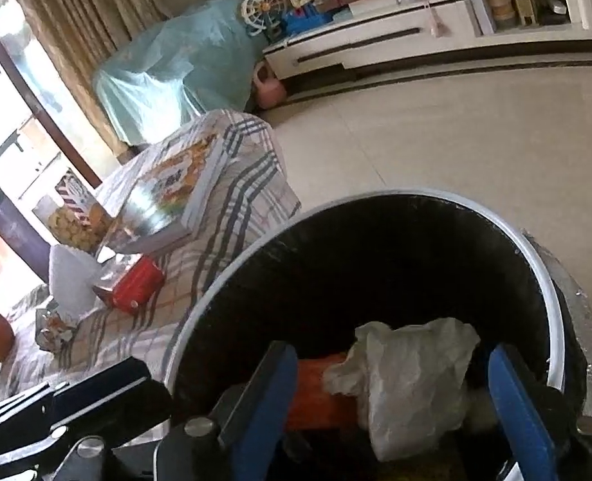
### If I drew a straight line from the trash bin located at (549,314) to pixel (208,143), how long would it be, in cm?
Roughly 43 centimetres.

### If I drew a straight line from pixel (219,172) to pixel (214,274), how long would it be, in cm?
Roughly 18 centimetres.

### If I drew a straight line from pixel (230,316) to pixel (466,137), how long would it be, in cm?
Roughly 108 centimetres.

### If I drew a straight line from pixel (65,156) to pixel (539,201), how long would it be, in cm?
Roughly 268 centimetres.

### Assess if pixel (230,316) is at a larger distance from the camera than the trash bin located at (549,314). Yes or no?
Yes.

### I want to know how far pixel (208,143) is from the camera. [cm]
Roughly 47 centimetres.

